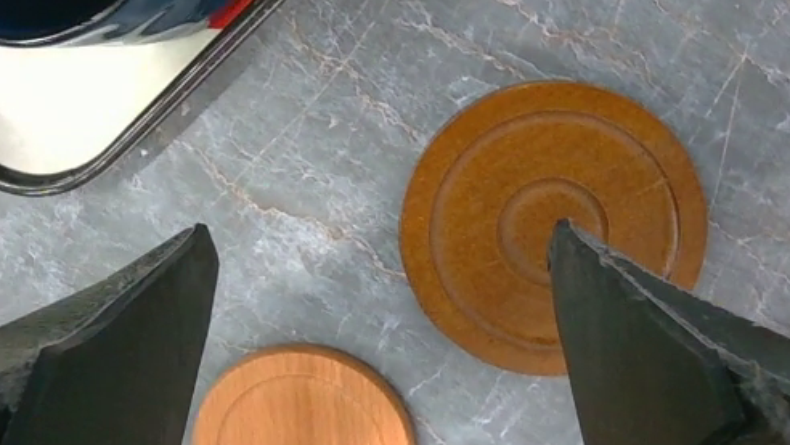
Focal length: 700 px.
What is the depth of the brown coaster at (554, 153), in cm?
25.1
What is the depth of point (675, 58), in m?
0.248
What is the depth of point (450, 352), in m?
0.272
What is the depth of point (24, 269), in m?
0.283
